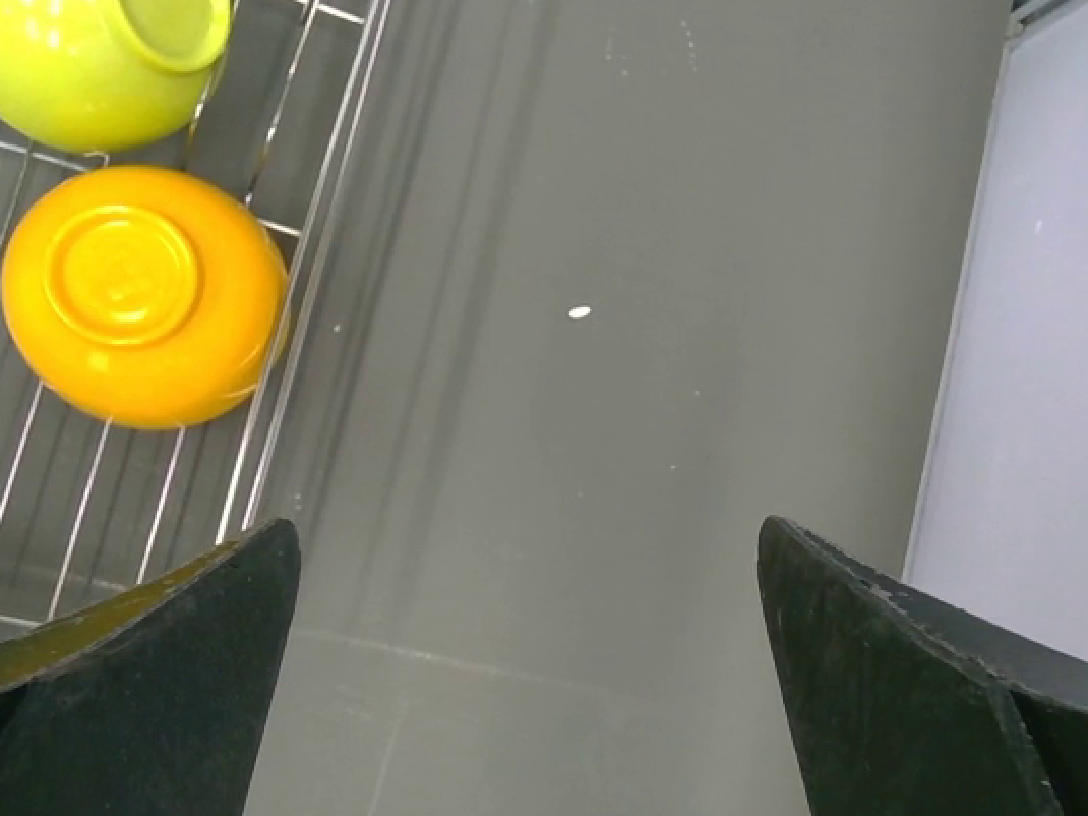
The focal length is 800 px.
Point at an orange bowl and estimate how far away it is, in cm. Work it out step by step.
Pixel: (143, 283)
Edge pixels: (96, 416), (182, 173)
Size in pixels = √((182 - 96)² + (416 - 173)²) = 258 px
Physical size ≈ 9.9 cm
Distance = focal length · physical size / size in pixels = 800 · 9.9 / 258 = 30.7 cm
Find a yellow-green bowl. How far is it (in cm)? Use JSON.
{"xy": [84, 35], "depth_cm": 26.8}
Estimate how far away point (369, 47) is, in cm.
39.9
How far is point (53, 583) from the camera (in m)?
0.35
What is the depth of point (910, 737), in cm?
8.9
